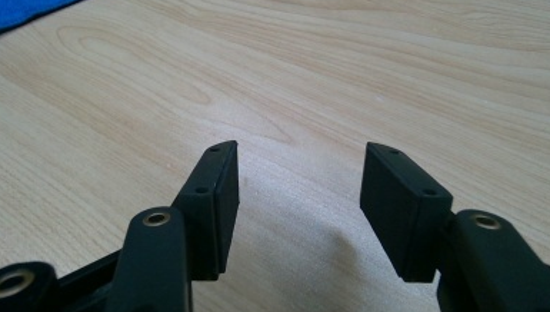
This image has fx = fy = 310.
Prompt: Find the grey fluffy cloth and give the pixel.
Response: not in the image

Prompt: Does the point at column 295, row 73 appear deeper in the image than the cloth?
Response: no

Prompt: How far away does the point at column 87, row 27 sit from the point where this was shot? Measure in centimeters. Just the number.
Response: 20.1

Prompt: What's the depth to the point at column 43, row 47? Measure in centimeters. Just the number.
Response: 18.9

